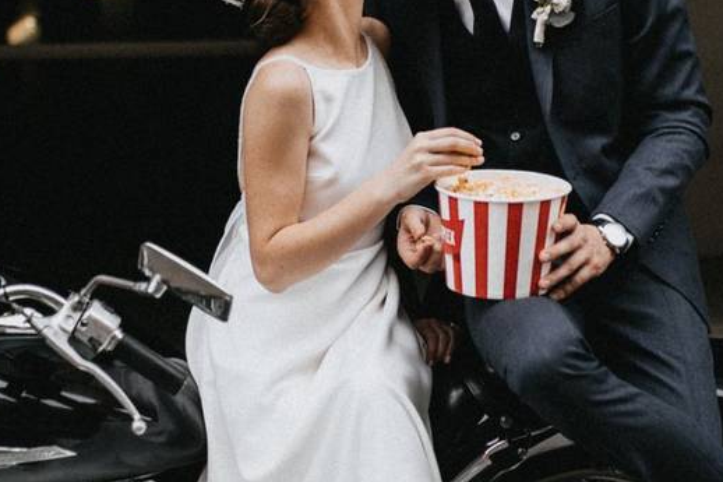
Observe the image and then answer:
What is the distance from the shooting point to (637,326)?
116 inches

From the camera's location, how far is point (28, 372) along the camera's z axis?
2.62 meters

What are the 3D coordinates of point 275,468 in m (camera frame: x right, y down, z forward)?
(-0.17, 0.44, 2.65)

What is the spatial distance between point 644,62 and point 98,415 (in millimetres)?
1424

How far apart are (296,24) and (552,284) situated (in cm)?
75

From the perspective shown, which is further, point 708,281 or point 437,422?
point 708,281

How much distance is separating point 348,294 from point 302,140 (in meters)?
0.33

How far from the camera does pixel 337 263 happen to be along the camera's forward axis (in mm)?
2858

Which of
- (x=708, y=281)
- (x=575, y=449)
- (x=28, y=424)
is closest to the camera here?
(x=28, y=424)

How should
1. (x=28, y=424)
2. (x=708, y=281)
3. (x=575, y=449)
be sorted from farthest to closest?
(x=708, y=281) > (x=575, y=449) > (x=28, y=424)

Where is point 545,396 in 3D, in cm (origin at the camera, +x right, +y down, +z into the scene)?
(35, 30, 265)

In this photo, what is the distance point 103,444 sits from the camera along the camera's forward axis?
2.59m

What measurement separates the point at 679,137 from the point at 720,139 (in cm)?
534

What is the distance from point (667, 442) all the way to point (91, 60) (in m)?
6.15

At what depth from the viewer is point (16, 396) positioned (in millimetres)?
2582

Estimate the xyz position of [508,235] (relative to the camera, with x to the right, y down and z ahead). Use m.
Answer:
(0.27, -0.01, 2.52)

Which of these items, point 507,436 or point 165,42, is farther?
point 165,42

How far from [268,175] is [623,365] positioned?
34.2 inches

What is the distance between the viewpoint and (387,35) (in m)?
3.19

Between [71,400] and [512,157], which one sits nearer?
[71,400]

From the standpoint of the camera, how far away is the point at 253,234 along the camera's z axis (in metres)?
2.76

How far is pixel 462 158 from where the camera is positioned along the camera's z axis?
259 centimetres

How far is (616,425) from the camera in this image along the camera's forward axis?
2654 mm
